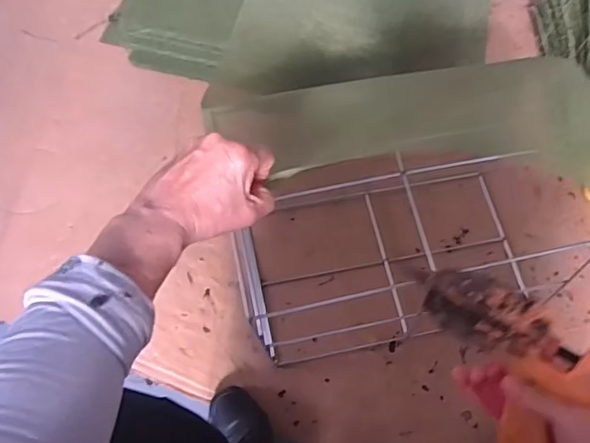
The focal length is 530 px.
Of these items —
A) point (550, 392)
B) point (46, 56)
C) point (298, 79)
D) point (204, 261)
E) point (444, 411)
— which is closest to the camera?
point (550, 392)

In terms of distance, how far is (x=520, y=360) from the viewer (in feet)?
1.252

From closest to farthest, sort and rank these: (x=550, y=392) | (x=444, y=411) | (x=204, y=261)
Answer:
(x=550, y=392) < (x=444, y=411) < (x=204, y=261)

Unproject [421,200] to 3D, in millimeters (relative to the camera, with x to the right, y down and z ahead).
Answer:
(219, -36, 901)

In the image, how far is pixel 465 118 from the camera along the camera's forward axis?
84.6cm

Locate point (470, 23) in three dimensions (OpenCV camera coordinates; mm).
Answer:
(337, -373, 1030)

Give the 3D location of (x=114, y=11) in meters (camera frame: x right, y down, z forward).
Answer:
(-0.333, -0.389, 1.111)

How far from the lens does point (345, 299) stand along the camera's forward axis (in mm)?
814

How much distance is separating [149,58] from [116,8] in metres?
0.141

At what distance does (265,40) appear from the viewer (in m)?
0.983

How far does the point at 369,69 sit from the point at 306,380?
56.7 centimetres

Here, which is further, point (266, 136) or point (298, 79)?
point (298, 79)

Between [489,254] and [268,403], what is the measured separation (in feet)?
1.407

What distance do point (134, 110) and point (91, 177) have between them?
0.144 meters

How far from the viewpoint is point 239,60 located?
958 millimetres

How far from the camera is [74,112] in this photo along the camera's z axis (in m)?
1.031

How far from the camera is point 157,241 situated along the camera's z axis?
0.375 meters

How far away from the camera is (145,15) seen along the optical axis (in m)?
1.069

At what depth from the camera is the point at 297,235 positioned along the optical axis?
2.884 feet

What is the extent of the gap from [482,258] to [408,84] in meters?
0.300

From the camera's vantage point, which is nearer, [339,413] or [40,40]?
[339,413]

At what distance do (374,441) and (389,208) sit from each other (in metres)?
0.375
